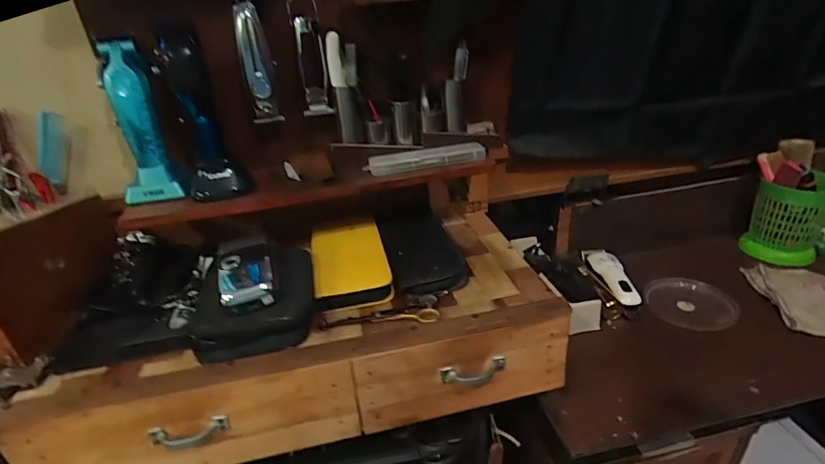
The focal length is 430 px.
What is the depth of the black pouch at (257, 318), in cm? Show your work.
Edge pixels: (196, 304), (315, 304)
Real size ~ 13.7 cm
Size in the image = 315 - 196 = 119 px
Depth = focal length * real size / size in the image = 430 * 13.7 / 119 = 49.5 cm
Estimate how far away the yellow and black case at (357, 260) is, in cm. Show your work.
Edge pixels: (346, 221), (358, 308)
Real size ~ 11.9 cm
Size in the image = sqrt((358 - 346)**2 + (308 - 221)**2) = 88 px
Depth = focal length * real size / size in the image = 430 * 11.9 / 88 = 58.1 cm
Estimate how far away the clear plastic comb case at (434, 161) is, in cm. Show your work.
Edge pixels: (366, 167), (485, 150)
Real size ~ 16.4 cm
Size in the image = sqrt((485 - 366)**2 + (167 - 150)**2) = 120 px
Depth = focal length * real size / size in the image = 430 * 16.4 / 120 = 58.8 cm
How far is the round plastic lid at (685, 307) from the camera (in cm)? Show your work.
Edge pixels: (642, 292), (739, 316)
Real size ~ 16.2 cm
Size in the image = sqrt((739 - 642)**2 + (316 - 292)**2) = 100 px
Depth = focal length * real size / size in the image = 430 * 16.2 / 100 = 69.7 cm
